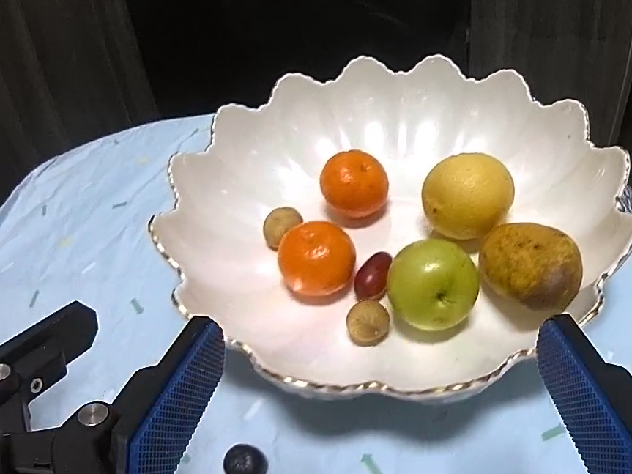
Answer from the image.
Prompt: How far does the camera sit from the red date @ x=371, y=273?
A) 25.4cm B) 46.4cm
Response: A) 25.4cm

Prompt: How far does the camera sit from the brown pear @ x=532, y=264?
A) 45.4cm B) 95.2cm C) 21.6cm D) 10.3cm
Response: C) 21.6cm

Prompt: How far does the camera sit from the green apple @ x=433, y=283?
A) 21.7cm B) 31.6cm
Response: A) 21.7cm

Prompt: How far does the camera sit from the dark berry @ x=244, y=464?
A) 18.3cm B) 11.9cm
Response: A) 18.3cm

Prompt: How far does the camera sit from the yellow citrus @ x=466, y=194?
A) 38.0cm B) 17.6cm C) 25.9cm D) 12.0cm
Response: C) 25.9cm

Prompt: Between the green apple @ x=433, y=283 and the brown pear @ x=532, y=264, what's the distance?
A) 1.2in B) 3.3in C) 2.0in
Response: C) 2.0in

